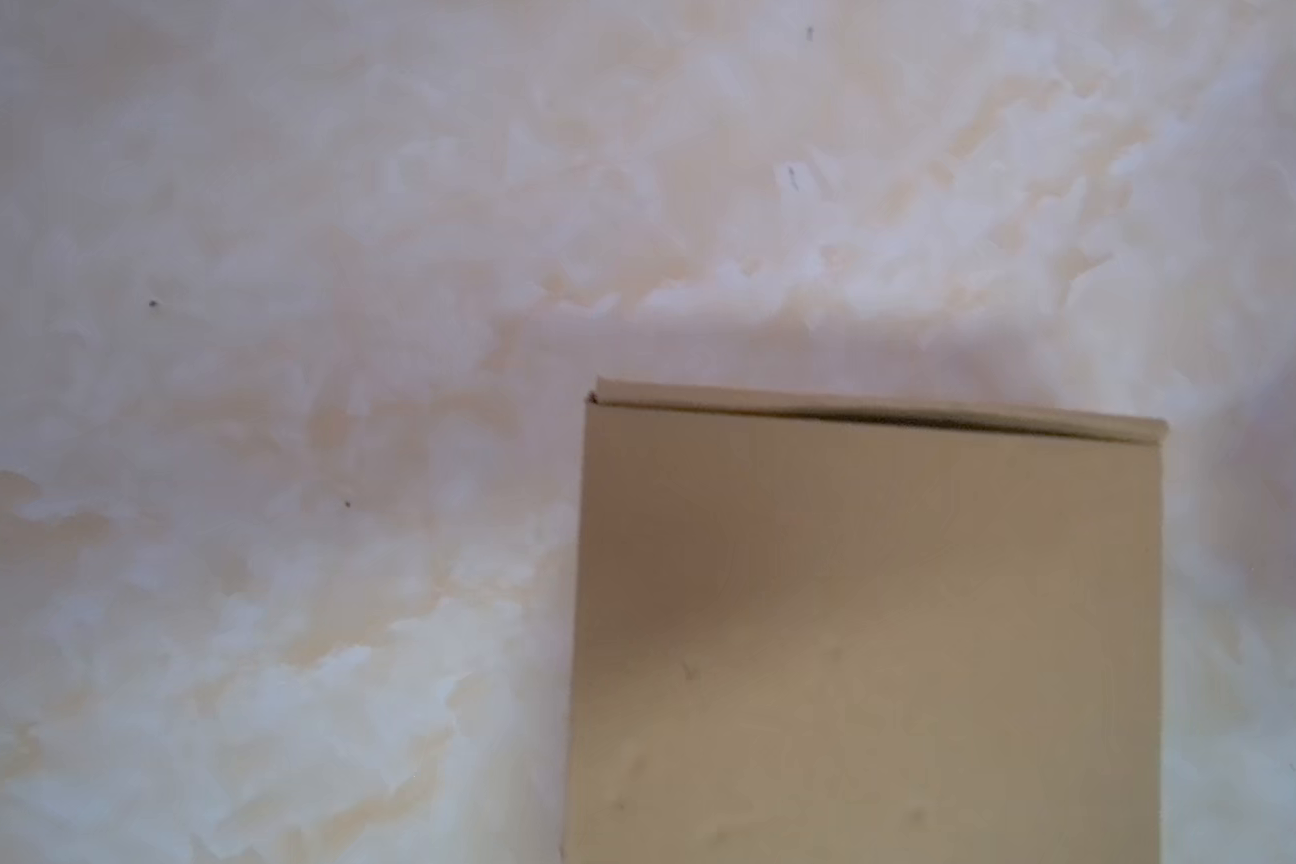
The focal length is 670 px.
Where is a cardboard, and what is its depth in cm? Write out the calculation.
Position in the image: (865, 692)
Edge pixels: (571, 722), (1158, 755)
Apparent size = √((1158 − 571)² + (755 − 722)²) = 588 px
True size ≈ 15.3 cm
Distance = focal length × true size / apparent size = 670 × 15.3 / 588 = 17.4 cm
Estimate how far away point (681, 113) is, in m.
0.23
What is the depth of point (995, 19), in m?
0.24
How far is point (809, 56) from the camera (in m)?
0.23
